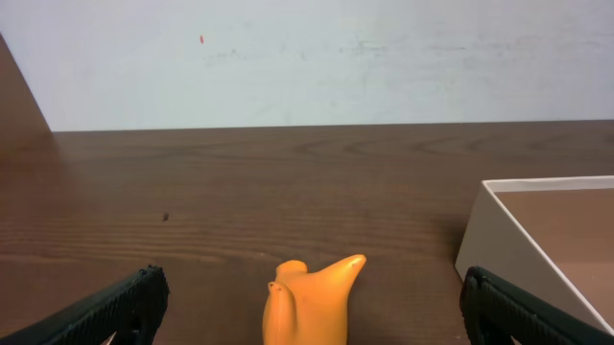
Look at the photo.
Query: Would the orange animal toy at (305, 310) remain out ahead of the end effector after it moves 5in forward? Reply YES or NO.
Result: NO.
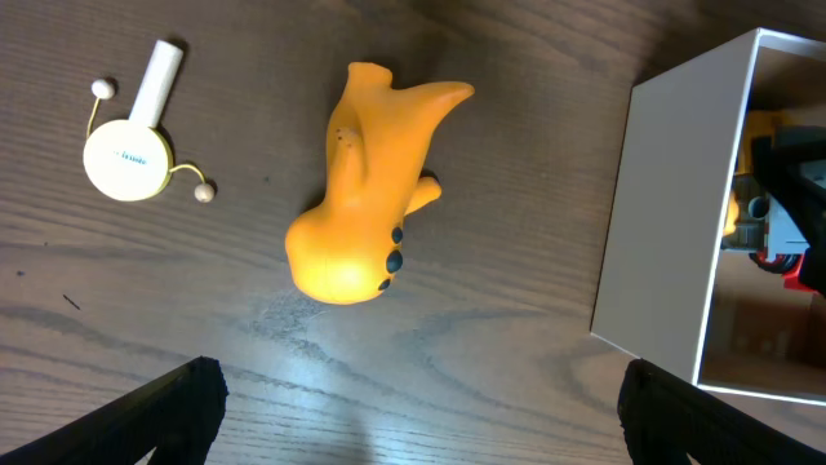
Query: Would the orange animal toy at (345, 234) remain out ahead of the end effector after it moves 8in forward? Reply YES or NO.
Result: NO.
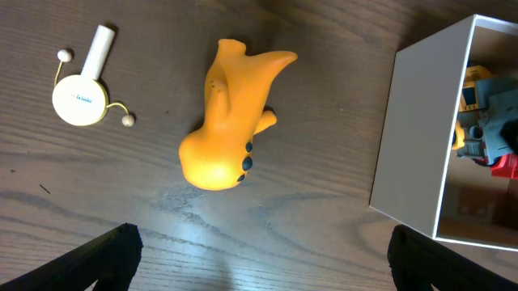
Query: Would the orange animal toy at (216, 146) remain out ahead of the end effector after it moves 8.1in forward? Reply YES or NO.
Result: NO.
